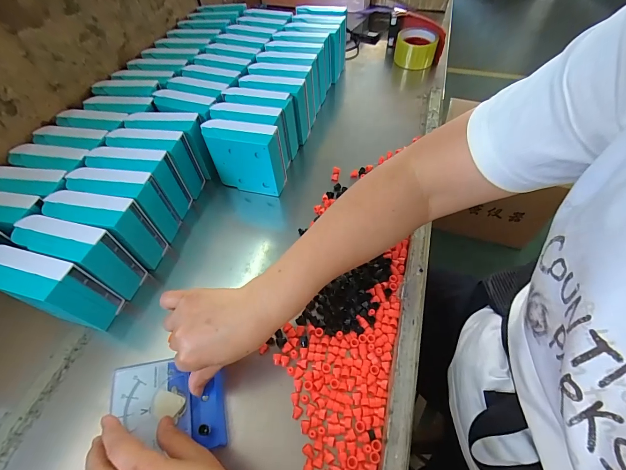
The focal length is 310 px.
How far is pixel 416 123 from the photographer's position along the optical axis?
0.603 meters

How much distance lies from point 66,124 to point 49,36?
12.9cm

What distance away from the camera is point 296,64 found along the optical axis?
21.87 inches

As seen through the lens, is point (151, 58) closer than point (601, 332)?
No

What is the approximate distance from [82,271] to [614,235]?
1.504 feet

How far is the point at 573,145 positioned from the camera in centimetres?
20.7

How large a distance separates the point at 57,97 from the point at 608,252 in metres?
0.697

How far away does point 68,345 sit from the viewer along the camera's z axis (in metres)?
0.385

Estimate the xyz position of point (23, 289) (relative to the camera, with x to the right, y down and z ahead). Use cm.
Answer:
(-29.7, 5.6, 31.9)

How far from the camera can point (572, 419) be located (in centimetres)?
18.8

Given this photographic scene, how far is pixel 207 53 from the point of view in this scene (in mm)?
605

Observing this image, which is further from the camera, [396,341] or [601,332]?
[396,341]

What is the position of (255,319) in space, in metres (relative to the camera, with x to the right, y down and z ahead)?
(-0.054, 0.078, 0.289)

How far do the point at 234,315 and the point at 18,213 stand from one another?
31.4 centimetres

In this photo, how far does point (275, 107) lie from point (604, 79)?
0.386 meters

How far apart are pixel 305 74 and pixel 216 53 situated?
0.213 meters

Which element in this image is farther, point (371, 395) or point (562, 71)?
point (371, 395)

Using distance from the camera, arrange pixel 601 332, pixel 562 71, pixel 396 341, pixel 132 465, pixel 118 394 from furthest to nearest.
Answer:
1. pixel 396 341
2. pixel 118 394
3. pixel 132 465
4. pixel 562 71
5. pixel 601 332

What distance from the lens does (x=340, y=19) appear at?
0.635m

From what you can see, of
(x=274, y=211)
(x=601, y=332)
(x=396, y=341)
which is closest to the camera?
(x=601, y=332)

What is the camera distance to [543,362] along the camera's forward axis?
23.6 cm

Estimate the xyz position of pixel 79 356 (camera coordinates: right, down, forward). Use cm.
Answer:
(-28.2, 14.7, 37.6)

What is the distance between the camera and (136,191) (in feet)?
1.294
